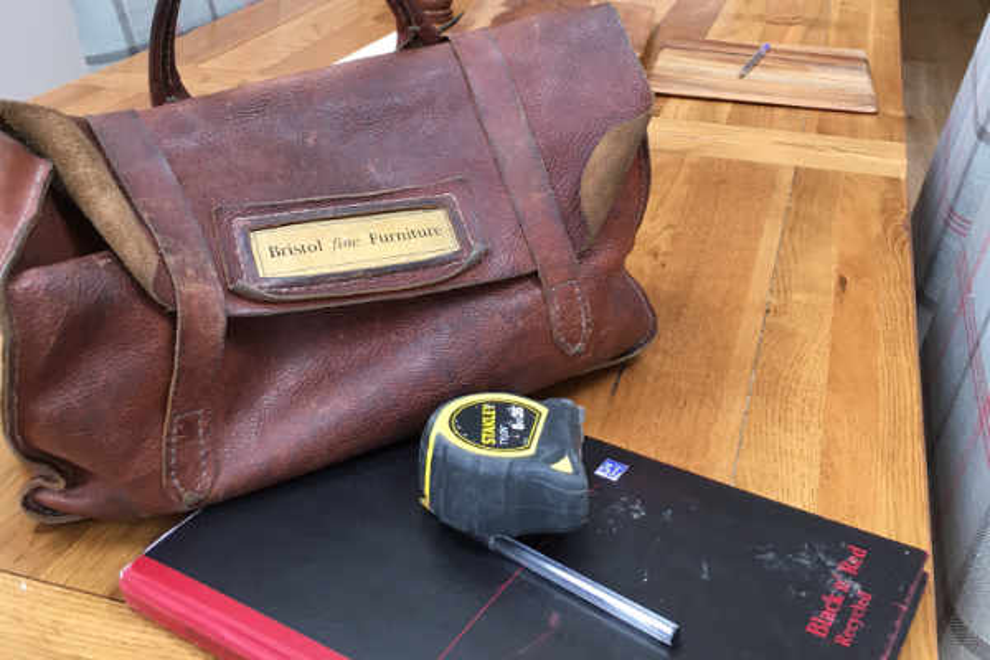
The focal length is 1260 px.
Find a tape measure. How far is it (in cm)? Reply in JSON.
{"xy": [505, 466], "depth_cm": 57.8}
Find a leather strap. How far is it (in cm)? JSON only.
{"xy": [188, 302], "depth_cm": 57.9}
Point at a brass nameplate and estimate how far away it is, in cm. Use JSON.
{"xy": [353, 243], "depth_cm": 62.1}
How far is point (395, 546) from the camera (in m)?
0.593
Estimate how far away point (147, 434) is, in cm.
58.8
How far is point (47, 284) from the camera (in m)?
0.546
